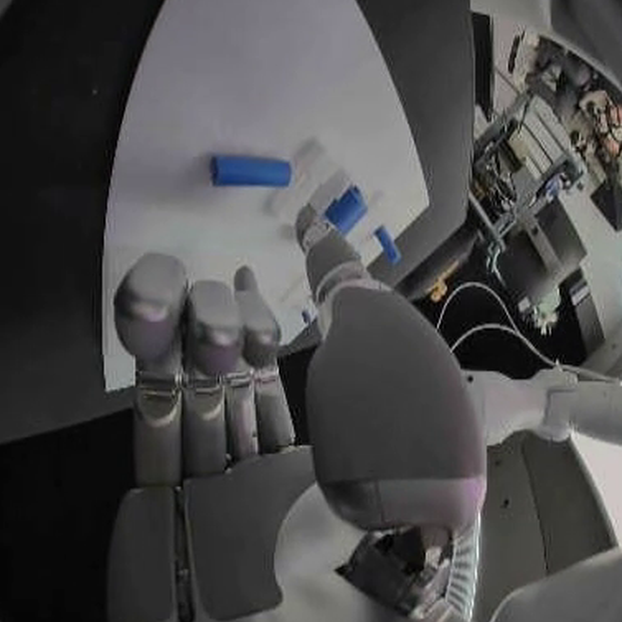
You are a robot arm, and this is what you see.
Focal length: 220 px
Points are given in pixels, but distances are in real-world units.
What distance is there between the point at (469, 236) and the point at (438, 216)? About 42.6 in.
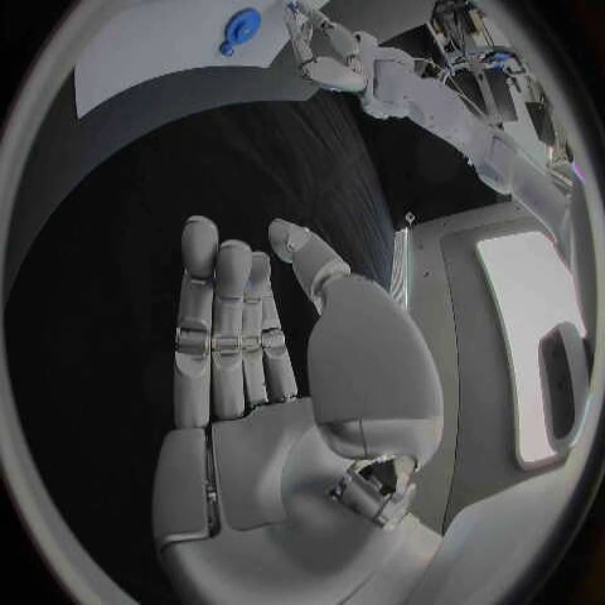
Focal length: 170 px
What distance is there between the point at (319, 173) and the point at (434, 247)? About 90.6 in.
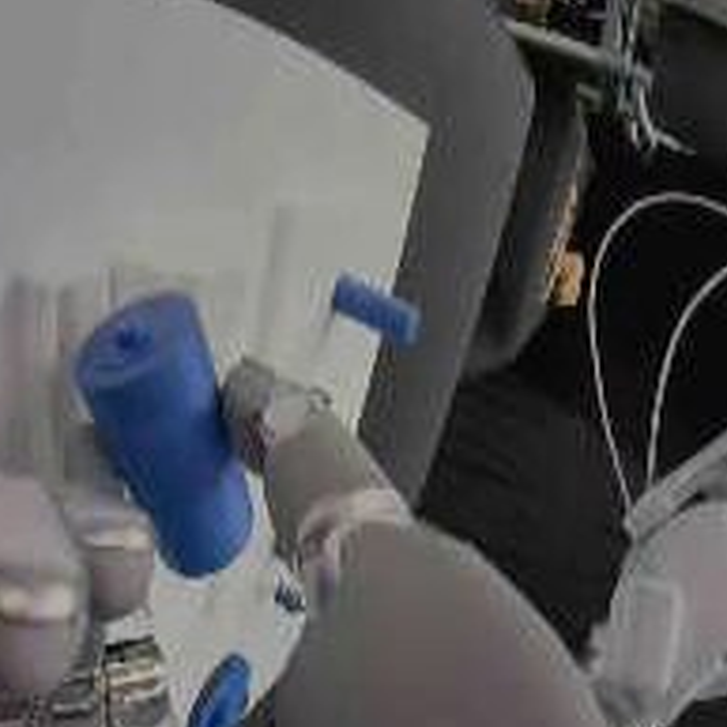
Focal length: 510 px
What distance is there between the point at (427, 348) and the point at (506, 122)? About 8.5 in.
